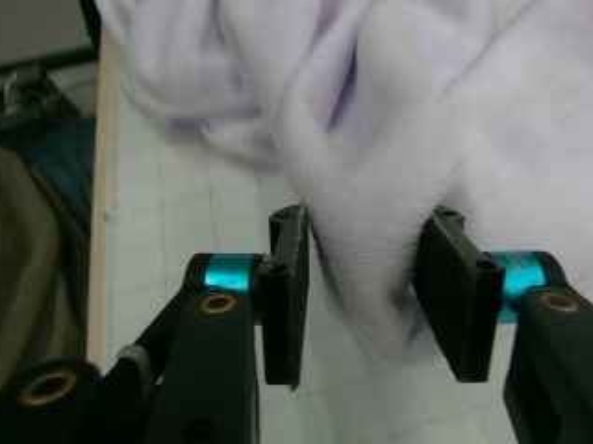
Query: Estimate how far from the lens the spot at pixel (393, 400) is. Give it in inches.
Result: Around 5.2 inches.
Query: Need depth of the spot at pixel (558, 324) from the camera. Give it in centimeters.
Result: 5.9 centimeters, roughly.
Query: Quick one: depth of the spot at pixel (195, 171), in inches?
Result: About 7.8 inches.
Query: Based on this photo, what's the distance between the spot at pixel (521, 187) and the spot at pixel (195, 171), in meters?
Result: About 0.144 meters, straight-line.
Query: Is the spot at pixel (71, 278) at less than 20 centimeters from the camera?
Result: Nope
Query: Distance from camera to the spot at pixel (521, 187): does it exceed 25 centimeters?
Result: Nope
